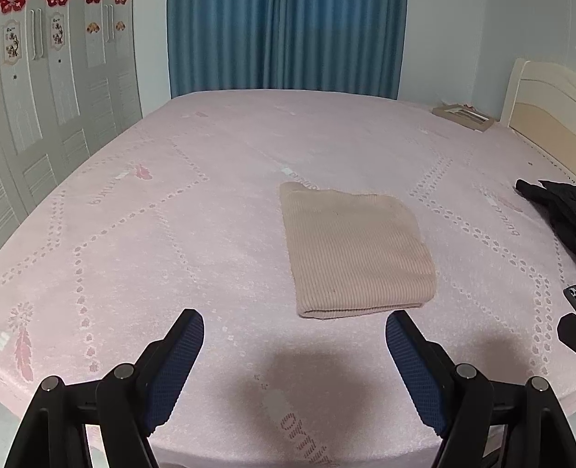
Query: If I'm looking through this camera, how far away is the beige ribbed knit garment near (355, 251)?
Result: 39.2 cm
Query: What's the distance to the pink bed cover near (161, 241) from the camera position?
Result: 47.4 cm
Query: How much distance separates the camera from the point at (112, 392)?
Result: 6.0 cm
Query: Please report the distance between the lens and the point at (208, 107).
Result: 123.7 cm
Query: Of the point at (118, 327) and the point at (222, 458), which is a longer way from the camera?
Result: The point at (118, 327)
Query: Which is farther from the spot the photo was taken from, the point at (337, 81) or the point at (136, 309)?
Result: The point at (337, 81)
